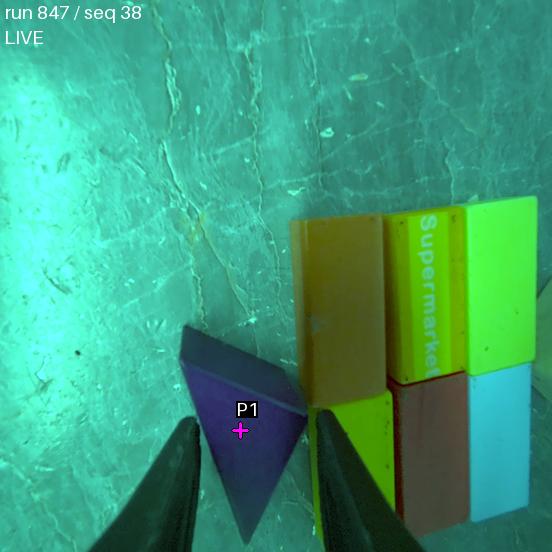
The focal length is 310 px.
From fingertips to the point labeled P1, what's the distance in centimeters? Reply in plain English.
Measured from the fingertips, the point labeled P1 is 1.3 cm away.
